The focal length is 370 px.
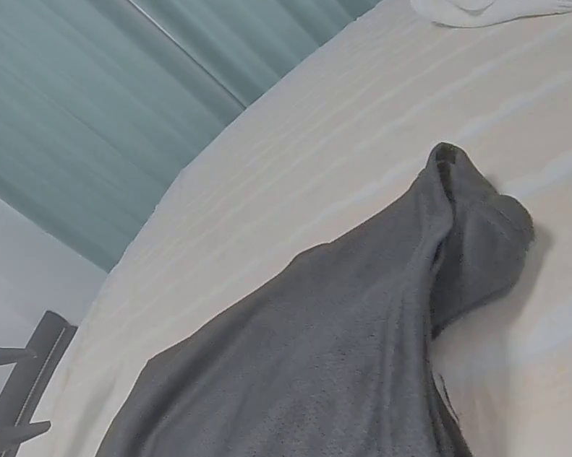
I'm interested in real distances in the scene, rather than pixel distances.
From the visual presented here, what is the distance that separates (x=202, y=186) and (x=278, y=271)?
0.62 m

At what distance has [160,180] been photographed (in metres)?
2.07

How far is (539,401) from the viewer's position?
0.279ft

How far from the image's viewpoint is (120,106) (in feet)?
5.94

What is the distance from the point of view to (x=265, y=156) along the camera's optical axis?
57.3 centimetres

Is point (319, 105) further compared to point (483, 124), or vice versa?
point (319, 105)

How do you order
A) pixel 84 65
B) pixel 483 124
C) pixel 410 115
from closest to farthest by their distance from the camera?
1. pixel 483 124
2. pixel 410 115
3. pixel 84 65

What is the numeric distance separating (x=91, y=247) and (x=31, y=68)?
121.2 centimetres

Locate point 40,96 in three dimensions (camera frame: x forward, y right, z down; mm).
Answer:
(1805, -1256, -734)

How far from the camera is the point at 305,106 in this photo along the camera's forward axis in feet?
2.03

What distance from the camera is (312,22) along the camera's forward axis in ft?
4.83

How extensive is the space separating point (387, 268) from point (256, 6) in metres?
1.60

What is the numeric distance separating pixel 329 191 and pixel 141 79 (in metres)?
1.72

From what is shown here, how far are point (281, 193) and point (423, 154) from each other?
178mm

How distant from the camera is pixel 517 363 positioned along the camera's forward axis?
0.324ft

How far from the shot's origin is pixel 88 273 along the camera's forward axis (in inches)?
99.14

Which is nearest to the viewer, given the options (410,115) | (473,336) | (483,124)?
(473,336)

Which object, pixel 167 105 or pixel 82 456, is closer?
pixel 82 456

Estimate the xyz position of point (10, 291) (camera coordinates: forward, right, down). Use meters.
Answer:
(2.145, -1.785, 0.300)

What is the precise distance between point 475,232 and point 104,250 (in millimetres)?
2697

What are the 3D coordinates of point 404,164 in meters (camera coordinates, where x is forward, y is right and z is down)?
(0.245, 0.077, -0.045)

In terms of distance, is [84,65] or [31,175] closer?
[84,65]

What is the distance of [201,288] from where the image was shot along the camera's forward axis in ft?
1.26
